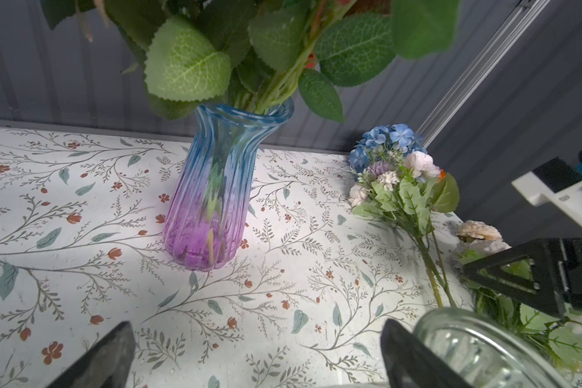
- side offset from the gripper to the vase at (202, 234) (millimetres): 59 left
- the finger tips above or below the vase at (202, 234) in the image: below
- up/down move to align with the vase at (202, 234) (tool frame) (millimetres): 80 down
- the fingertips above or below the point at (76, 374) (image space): above
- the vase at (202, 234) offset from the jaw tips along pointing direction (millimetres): 174
